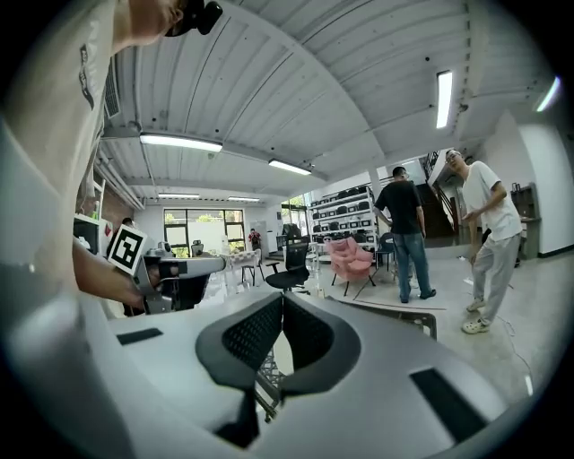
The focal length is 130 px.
Q: Tell me whether the surface at (339,124) is closer to the camera than the surface at (230,159).
A: yes
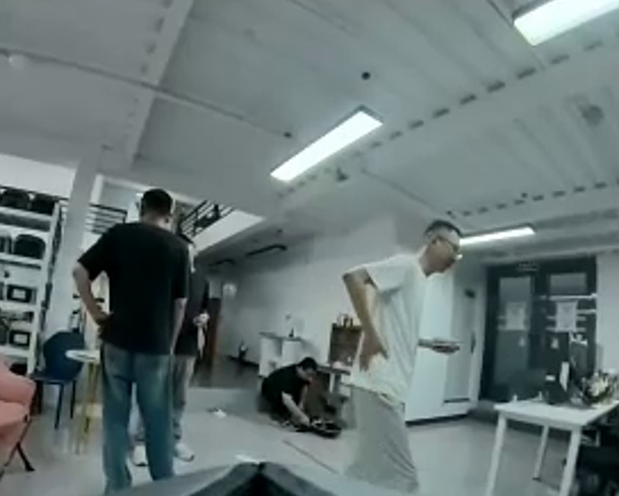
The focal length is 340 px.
Q: Tell me whether the surface at (433,287) is closer to the camera than the surface at (153,240).
A: no
